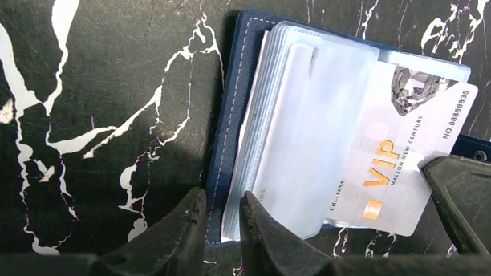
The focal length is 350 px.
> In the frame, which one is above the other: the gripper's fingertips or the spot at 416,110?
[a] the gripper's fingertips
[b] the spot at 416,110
b
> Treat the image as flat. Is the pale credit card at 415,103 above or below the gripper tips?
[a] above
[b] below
a
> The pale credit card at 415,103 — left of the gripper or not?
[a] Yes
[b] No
b
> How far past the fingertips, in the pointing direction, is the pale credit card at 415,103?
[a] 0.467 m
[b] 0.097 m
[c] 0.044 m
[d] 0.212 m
c
